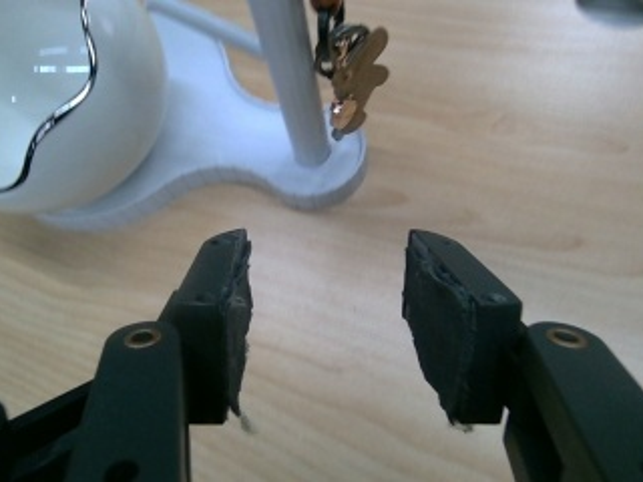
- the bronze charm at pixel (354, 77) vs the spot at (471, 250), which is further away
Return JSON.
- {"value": "spot at (471, 250)"}
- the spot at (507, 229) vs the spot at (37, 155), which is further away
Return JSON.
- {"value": "spot at (507, 229)"}
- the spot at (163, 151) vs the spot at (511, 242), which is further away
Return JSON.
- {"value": "spot at (163, 151)"}
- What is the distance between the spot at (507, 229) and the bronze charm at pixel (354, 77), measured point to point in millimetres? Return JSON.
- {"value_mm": 105}
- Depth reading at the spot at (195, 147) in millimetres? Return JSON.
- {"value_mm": 249}
